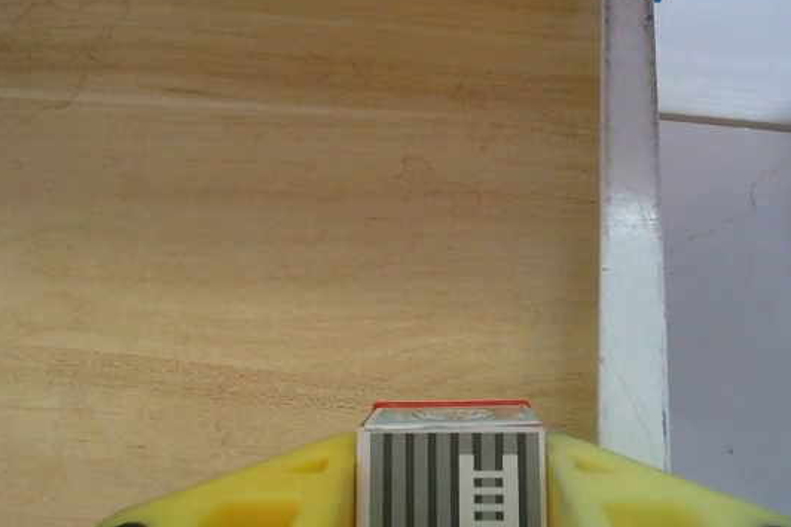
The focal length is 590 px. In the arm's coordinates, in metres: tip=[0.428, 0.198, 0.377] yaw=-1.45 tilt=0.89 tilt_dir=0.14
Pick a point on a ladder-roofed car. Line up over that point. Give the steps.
Ladder-roofed car: at (451, 515)
Going straight down, the gripper lands at: (453, 462)
Error right in the image ≈ 0.000 m
Error up in the image ≈ -0.008 m
Image right, in the arm's axes = (cos(yaw), sin(yaw)) = (cos(-1.45), sin(-1.45)) = (0.121, -0.993)
Image up, in the arm's axes = (-sin(yaw), cos(yaw)) = (0.993, 0.121)
Move = error right · image right + error up · image up = 0.000 · (0.121, -0.993) + (-0.008) · (0.993, 0.121) = (-0.008, -0.001) m
Target = tip + move = (0.428, 0.198) + (-0.008, -0.001) = (0.420, 0.197) m
Length of the move = √((-0.008)² + (-0.001)²) = 0.008 m
Lined up already (within 0.02 m)? 0.008 < 0.02, so yes
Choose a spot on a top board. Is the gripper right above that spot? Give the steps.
Top board: at (269, 194)
Going straight down, the gripper lands at: (453, 462)
Error right in the image ≈ -0.046 m
Error up in the image ≈ 0.065 m
Image right, in the arm's axes = (cos(yaw), sin(yaw)) = (cos(-1.45), sin(-1.45)) = (0.121, -0.993)
Image up, in the arm's axes = (-sin(yaw), cos(yaw)) = (0.993, 0.121)
Move = error right · image right + error up · image up = -0.046 · (0.121, -0.993) + 0.065 · (0.993, 0.121) = (0.059, 0.054) m
Target = tip + move = (0.428, 0.198) + (0.059, 0.054) = (0.487, 0.252) m
Length of the move = √(0.059² + 0.054²) = 0.080 m
Lined up (within 0.02 m)? 0.080 ≥ 0.02, so no
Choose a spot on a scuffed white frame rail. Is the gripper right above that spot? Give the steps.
Scuffed white frame rail: at (631, 194)
Going straight down, the gripper lands at: (453, 462)
Error right in the image ≈ 0.035 m
Error up in the image ≈ 0.050 m
Image right, in the arm's axes = (cos(yaw), sin(yaw)) = (cos(-1.45), sin(-1.45)) = (0.121, -0.993)
Image up, in the arm's axes = (-sin(yaw), cos(yaw)) = (0.993, 0.121)
Move = error right · image right + error up · image up = 0.035 · (0.121, -0.993) + 0.050 · (0.993, 0.121) = (0.054, -0.029) m
Target = tip + move = (0.428, 0.198) + (0.054, -0.029) = (0.482, 0.169) m
Length of the move = √(0.054² + (-0.029)²) = 0.061 m
Lined up (within 0.02 m)? 0.061 ≥ 0.02, so no
